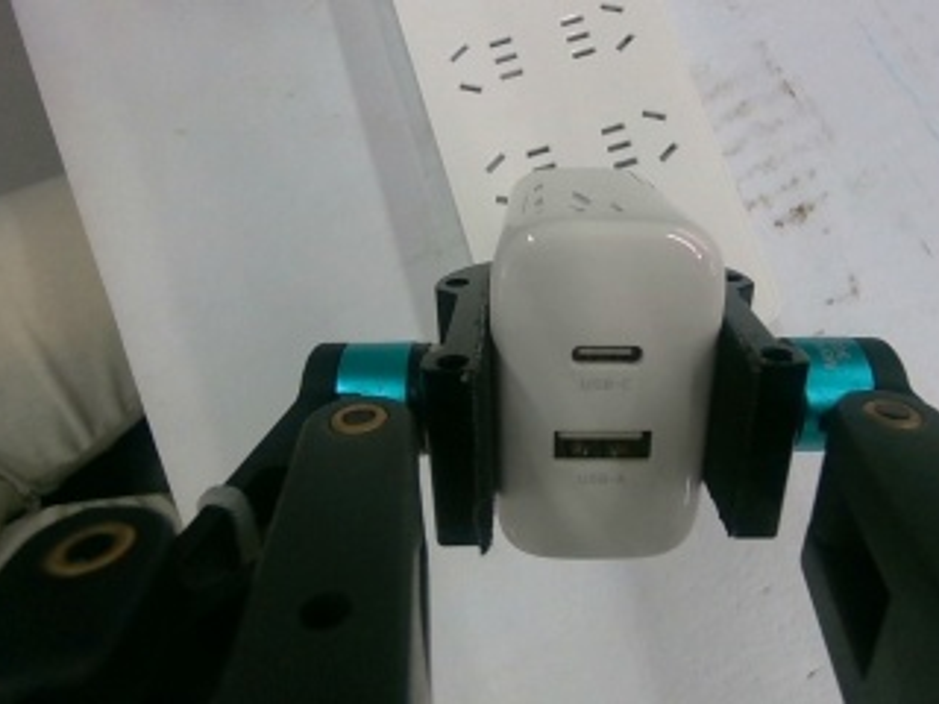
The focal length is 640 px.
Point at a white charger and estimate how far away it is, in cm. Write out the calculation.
Location: (608, 286)
Edges: (500, 363), (711, 363)
Span in the image = 711 − 500 = 211 px
Actual span ≈ 3.0 cm
Distance from the camera = focal length × actual span ÷ span in the image = 640 × 3.0 ÷ 211 = 9.1 cm
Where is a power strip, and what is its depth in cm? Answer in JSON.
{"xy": [556, 86], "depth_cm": 20.9}
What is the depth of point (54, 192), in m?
0.35
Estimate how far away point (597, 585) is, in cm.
20.8
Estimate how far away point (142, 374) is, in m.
0.22
